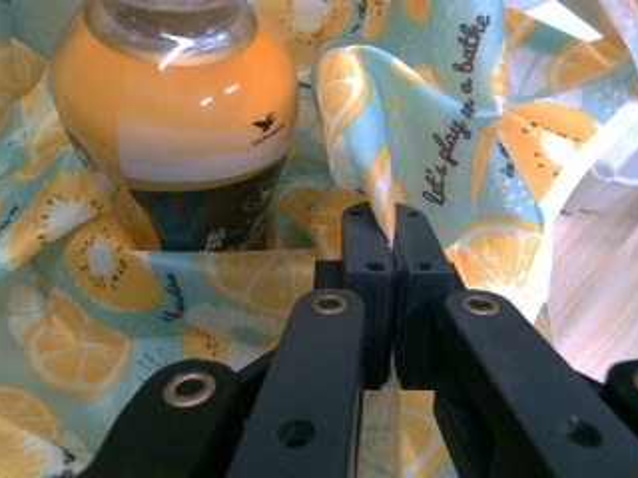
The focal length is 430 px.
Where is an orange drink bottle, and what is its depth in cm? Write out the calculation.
Pixel: (182, 120)
Edges: (64, 125), (294, 125)
Apparent size = 294 − 64 = 230 px
True size ≈ 5.3 cm
Distance = focal length × true size ÷ apparent size = 430 × 5.3 ÷ 230 = 9.9 cm
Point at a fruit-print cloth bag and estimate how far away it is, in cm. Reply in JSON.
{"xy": [447, 150], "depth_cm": 12.4}
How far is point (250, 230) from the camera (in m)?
0.133
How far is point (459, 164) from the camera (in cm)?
12.3
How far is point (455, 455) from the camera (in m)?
0.073
